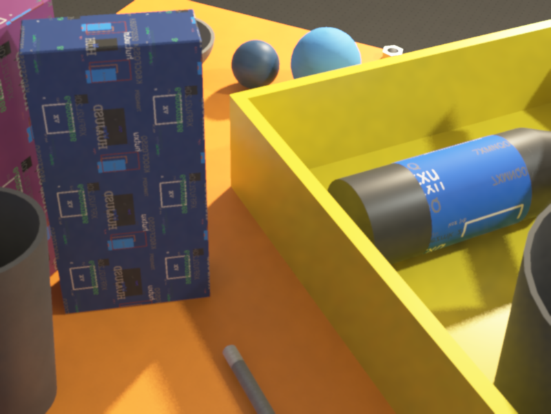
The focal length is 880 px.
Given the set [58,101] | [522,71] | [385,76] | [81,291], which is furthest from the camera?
[522,71]

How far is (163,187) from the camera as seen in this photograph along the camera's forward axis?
1.552ft

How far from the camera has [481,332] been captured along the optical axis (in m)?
0.510

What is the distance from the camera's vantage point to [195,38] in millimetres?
424

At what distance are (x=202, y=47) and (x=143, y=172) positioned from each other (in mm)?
305

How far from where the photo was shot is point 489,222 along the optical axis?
0.546 meters

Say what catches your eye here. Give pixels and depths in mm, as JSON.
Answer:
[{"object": "box", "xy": [121, 154], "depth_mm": 455}, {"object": "ball", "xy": [255, 64], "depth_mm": 694}]

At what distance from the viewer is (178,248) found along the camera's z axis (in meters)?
0.502

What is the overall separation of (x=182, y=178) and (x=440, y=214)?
0.160 meters

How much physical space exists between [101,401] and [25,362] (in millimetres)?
60

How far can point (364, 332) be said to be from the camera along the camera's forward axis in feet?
1.564

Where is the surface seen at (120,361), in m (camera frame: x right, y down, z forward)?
(-0.087, 0.086, 0.491)

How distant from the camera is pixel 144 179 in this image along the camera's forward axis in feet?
1.533

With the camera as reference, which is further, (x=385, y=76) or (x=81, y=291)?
(x=385, y=76)

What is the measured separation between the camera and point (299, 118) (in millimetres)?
599

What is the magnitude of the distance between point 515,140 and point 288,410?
229mm

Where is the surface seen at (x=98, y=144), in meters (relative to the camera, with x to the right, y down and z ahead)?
(-0.091, -0.032, 0.448)

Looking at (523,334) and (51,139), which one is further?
(51,139)
